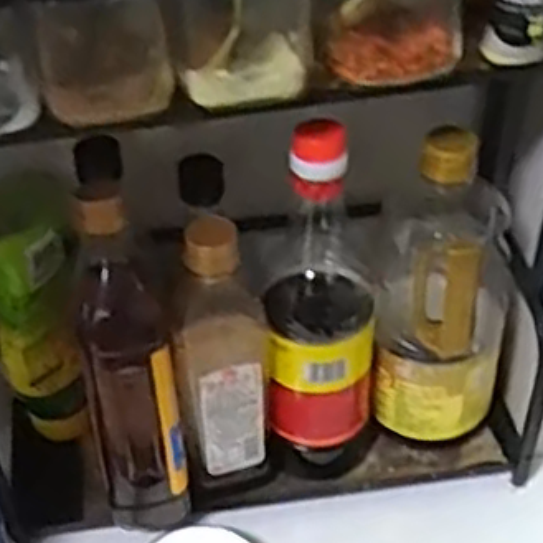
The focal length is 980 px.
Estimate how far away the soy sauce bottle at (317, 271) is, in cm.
67.4
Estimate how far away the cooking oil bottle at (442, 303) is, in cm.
68.4
